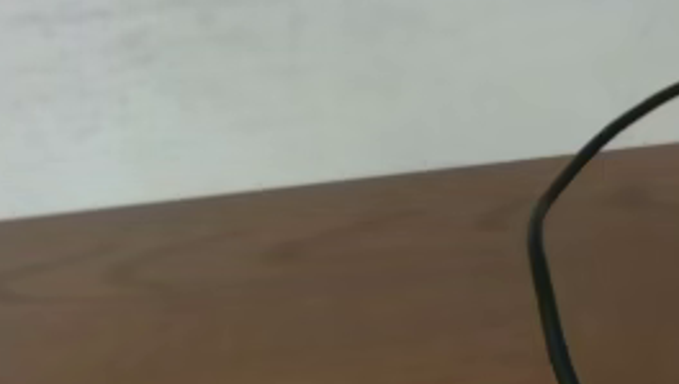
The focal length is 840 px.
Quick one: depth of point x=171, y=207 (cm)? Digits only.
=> 66.7
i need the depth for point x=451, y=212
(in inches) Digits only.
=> 22.0
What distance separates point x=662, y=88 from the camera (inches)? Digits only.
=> 22.7
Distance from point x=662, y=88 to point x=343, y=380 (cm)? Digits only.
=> 32.6
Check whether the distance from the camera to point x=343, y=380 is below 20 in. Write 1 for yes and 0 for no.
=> 1
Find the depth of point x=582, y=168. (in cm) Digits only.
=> 58.2
